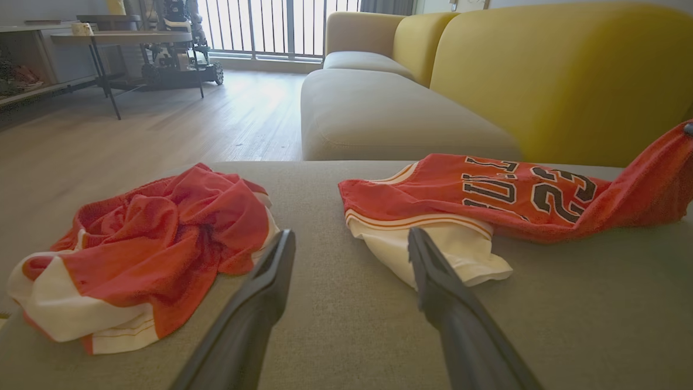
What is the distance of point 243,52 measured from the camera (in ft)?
12.332

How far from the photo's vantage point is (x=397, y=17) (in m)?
2.621

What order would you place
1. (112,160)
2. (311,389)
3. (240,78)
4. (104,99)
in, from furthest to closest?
(240,78), (104,99), (112,160), (311,389)

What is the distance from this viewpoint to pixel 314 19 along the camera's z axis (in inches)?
142.71

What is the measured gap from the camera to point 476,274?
0.750ft

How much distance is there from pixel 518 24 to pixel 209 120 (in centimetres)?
170.0

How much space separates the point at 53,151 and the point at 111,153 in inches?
11.48

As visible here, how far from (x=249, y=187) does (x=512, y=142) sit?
762 mm

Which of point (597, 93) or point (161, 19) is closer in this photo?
point (597, 93)

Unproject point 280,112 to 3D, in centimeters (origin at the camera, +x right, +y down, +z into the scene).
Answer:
(-47.6, -59.8, 212.4)

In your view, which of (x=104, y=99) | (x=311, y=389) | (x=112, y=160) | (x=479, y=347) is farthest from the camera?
(x=104, y=99)

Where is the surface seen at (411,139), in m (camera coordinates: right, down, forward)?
(0.159, -0.135, 0.706)

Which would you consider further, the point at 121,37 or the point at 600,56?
the point at 121,37

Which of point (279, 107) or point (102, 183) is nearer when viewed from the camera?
point (102, 183)

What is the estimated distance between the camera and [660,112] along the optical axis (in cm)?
63.1

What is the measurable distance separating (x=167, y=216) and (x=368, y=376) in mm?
217

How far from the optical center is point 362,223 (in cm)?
28.0

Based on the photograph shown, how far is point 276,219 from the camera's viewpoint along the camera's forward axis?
31.5 centimetres

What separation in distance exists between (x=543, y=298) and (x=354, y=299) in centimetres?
16.4

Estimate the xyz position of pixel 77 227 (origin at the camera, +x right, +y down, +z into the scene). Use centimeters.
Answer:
(-25.7, 3.0, 26.5)

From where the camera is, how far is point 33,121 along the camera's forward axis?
1678 millimetres

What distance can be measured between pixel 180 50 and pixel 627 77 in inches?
120.81

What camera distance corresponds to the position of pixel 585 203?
0.318 metres
